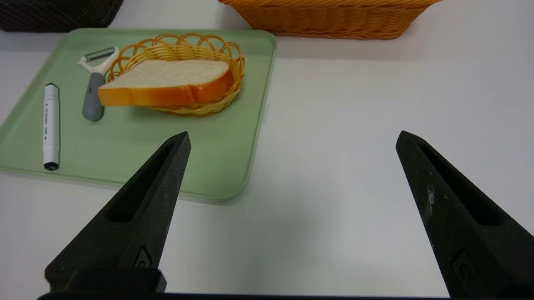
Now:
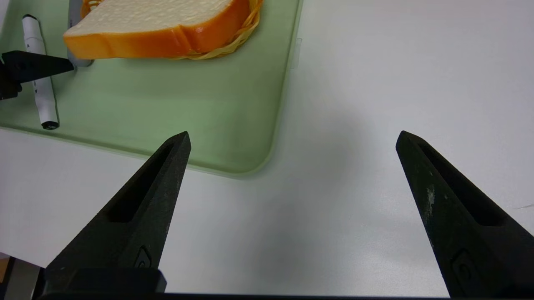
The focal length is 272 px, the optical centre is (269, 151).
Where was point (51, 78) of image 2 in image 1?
[59, 129]
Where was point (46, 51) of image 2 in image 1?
[59, 110]
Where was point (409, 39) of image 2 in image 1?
[341, 106]
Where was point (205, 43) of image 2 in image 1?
[203, 97]
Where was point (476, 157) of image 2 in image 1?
[393, 180]
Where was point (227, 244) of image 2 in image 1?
[205, 261]
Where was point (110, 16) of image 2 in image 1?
[134, 78]
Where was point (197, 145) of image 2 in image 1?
[184, 179]
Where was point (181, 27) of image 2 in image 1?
[188, 85]
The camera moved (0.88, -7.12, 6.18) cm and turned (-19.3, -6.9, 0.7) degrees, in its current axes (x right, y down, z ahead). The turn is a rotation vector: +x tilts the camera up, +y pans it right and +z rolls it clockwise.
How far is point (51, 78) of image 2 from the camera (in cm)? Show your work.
Match in image 1: (59, 129)
Lens distortion: small
Without the rotation = (59, 129) rotated by (19.3, 6.9, -0.7) degrees = (92, 39)
Parallax in x = 92 - 51 = 41 px
Pixels from centre = 92 - 269 = -177 px
Depth = (focal length * move right - pixels from centre * move ahead) / parallax = (272 * 0.88 - (-177) * 6.18) / 41 = (239.36 - (-1093.86)) / 41 = 1333.22 / 41 = 32.5 cm
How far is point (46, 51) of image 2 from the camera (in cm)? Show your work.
Match in image 1: (59, 110)
Lens distortion: small
Without the rotation = (59, 110) rotated by (19.3, 6.9, -0.7) degrees = (87, 18)
Parallax in x = 87 - 46 = 41 px
Pixels from centre = 87 - 269 = -182 px
Depth = (focal length * move right - pixels from centre * move ahead) / parallax = (272 * 0.88 - (-182) * 6.18) / 41 = (239.36 - (-1124.76)) / 41 = 1364.12 / 41 = 33.3 cm
